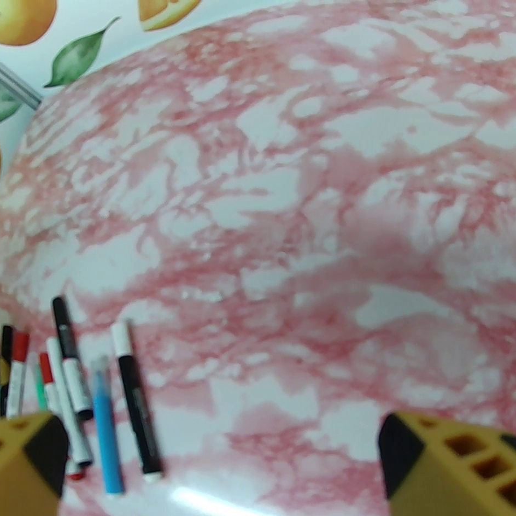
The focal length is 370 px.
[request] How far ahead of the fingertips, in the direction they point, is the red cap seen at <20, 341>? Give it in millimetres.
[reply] Around 242 millimetres forward.
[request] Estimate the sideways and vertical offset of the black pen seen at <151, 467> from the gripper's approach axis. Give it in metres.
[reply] The alignment correction needed for the black pen seen at <151, 467> in the tool frame is 0.059 metres left and 0.171 metres down.
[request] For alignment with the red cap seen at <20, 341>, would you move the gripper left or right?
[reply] Pretty sure it's left.
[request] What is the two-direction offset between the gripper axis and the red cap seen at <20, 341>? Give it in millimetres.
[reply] The alignment correction needed for the red cap seen at <20, 341> in the tool frame is 250 millimetres left and 176 millimetres down.
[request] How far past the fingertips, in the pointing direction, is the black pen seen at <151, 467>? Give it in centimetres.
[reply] The black pen seen at <151, 467> is 9.0 centimetres ahead.
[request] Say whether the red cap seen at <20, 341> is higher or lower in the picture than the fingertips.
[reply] In the picture, the red cap seen at <20, 341> appears higher than the fingertips.
